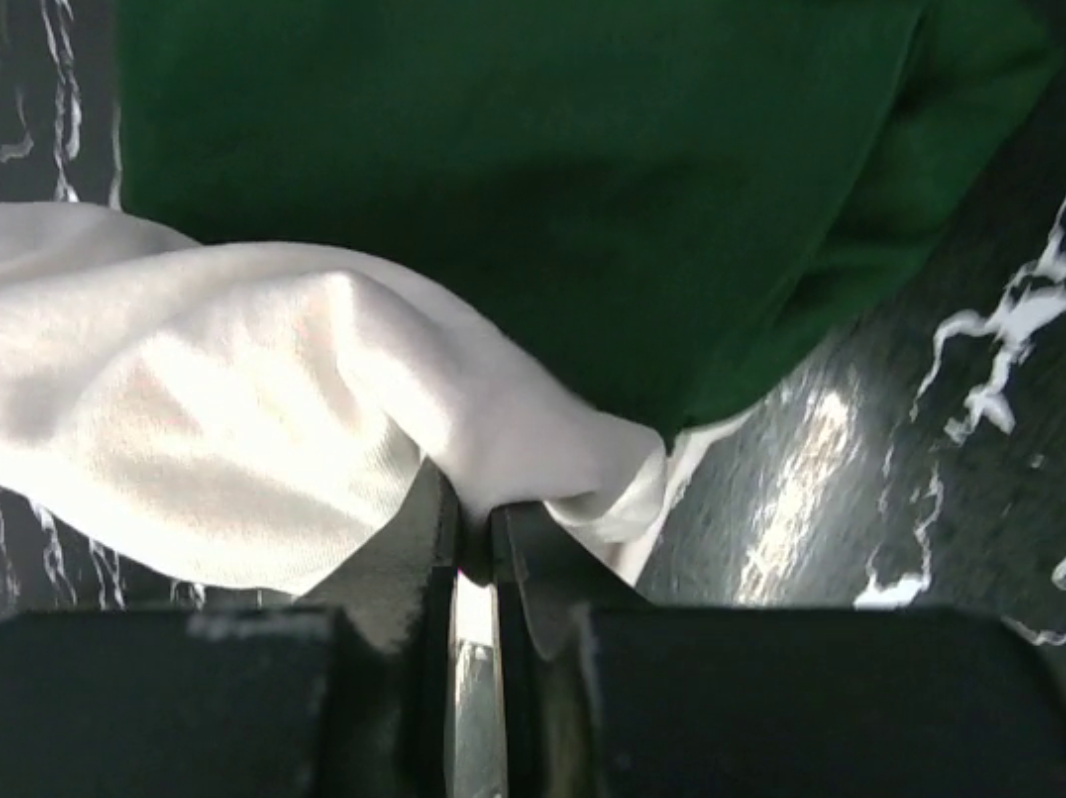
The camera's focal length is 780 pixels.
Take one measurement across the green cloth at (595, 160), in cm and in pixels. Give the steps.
Actual size ≈ 28.5 cm
Edges: (123, 160), (987, 160)
Size in pixels = 987 − 123 = 864 px
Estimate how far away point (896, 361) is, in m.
0.216
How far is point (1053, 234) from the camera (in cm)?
19.1
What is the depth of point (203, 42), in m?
0.270
